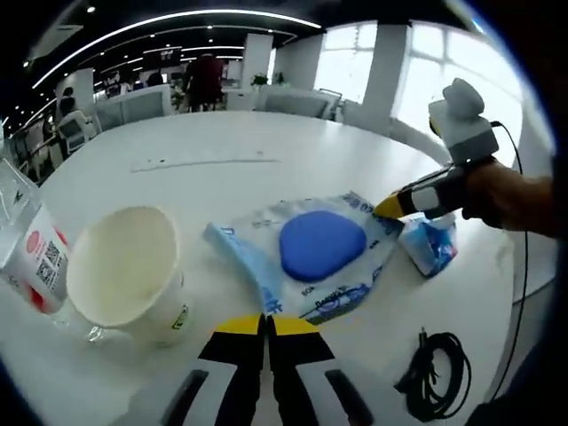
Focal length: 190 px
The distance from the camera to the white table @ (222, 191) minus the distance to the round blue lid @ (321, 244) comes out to 6.9 cm.
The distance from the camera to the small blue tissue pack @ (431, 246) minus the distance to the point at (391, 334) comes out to 5.7 cm.
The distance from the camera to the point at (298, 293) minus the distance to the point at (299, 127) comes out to -36.3 cm.
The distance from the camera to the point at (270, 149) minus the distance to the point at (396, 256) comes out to 17.0 cm.
